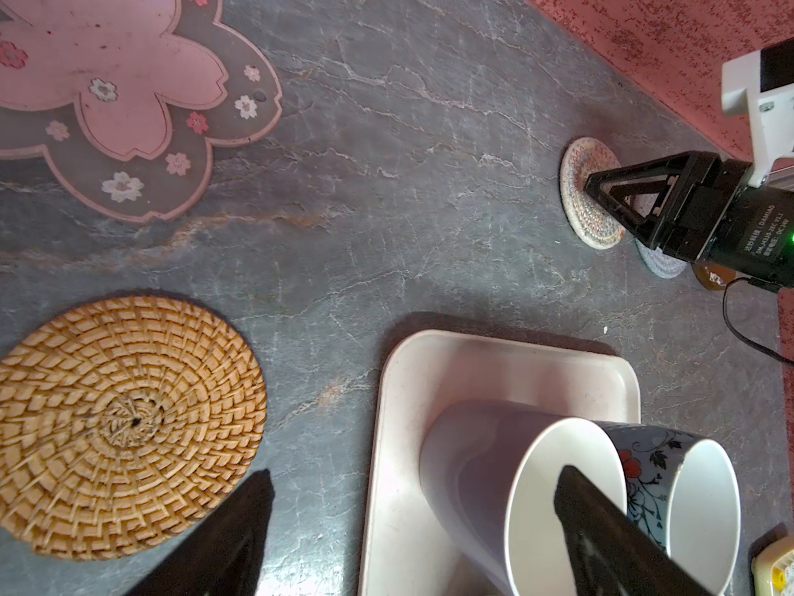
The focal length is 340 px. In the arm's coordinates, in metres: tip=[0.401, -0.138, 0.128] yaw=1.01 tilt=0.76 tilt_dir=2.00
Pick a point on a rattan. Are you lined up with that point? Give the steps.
Rattan: pixel (118, 416)
Going straight down, the gripper lands at: (317, 416)
Gap right in the picture: about -0.090 m
Gap up in the picture: about 0.008 m
Picture right, in the arm's axes = (cos(yaw), sin(yaw)) = (cos(1.01), sin(1.01)) = (0.532, 0.847)
Picture up, in the arm's axes = (-sin(yaw), cos(yaw)) = (-0.847, 0.532)
Move = gap right * picture right + gap up * picture up = -0.090 * (0.532, 0.847) + 0.008 * (-0.847, 0.532) = (-0.055, -0.072) m
Goal = tip + move = (0.401, -0.138) + (-0.055, -0.072) = (0.346, -0.210) m
Distance to move = sqrt((-0.055)^2 + (-0.072)^2) = 0.091 m
Lined up (within 0.02 m)? 0.091 >= 0.02, so no
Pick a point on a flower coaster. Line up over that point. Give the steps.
Flower coaster: pixel (115, 88)
Going straight down, the gripper lands at: (317, 416)
Gap right in the picture: about -0.106 m
Gap up in the picture: about 0.155 m
Picture right, in the arm's axes = (cos(yaw), sin(yaw)) = (cos(1.01), sin(1.01)) = (0.532, 0.847)
Picture up, in the arm's axes = (-sin(yaw), cos(yaw)) = (-0.847, 0.532)
Move = gap right * picture right + gap up * picture up = -0.106 * (0.532, 0.847) + 0.155 * (-0.847, 0.532) = (-0.188, -0.007) m
Goal = tip + move = (0.401, -0.138) + (-0.188, -0.007) = (0.213, -0.145) m
Distance to move = sqrt((-0.188)^2 + (-0.007)^2) = 0.188 m
Already lined up (within 0.02 m)? 0.188 >= 0.02, so no
